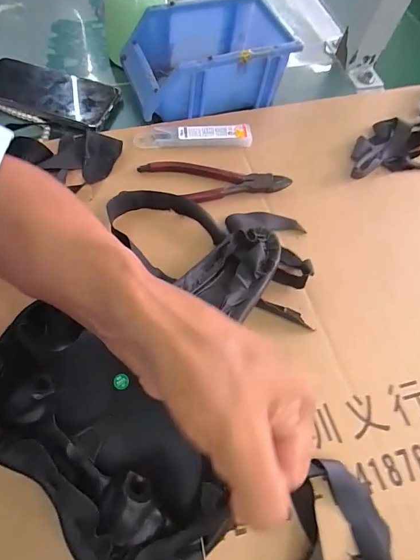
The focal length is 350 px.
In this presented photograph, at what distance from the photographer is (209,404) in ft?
0.47

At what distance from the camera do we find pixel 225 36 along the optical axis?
1.470 feet

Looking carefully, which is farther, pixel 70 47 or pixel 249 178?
pixel 70 47

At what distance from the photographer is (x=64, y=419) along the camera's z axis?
215 millimetres

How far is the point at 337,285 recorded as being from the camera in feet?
1.10

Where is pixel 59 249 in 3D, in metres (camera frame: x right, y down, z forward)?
(-0.084, -0.017, 0.186)

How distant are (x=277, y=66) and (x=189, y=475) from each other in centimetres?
40.9

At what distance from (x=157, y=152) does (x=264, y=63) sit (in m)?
0.16

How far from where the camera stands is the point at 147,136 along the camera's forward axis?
1.232 feet

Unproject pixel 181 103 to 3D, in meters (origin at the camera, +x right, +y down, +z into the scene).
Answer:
(-0.033, -0.196, 0.379)

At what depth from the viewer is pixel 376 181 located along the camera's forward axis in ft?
1.29

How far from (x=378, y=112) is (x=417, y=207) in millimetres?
131

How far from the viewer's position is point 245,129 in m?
0.38

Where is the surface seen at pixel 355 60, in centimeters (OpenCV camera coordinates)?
(19.2, -29.6, 48.5)

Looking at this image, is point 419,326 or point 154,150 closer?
point 419,326

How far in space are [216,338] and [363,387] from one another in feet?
0.62

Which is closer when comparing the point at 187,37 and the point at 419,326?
the point at 419,326

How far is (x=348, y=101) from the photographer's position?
44.7 cm

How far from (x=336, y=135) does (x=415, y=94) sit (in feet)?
0.46

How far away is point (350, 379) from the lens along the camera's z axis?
0.29 m

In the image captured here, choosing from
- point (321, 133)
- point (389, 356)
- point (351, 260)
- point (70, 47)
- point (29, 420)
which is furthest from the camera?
point (70, 47)

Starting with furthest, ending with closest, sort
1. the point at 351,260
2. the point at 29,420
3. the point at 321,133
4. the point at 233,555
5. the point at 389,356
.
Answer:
the point at 321,133
the point at 351,260
the point at 389,356
the point at 233,555
the point at 29,420

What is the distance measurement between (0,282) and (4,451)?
0.16 meters
